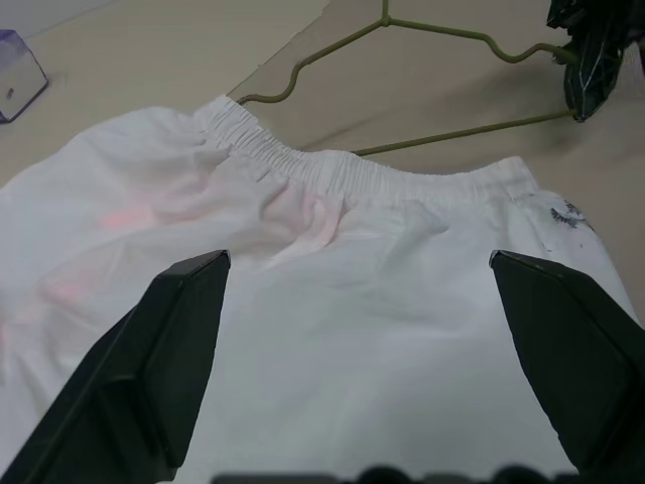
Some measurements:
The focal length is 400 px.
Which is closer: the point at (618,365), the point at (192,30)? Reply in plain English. I'd say the point at (618,365).
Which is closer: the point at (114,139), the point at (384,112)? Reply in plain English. I'd say the point at (114,139).
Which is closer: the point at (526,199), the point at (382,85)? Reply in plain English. I'd say the point at (526,199).
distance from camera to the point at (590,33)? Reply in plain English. The point at (590,33) sits about 27.1 cm away.
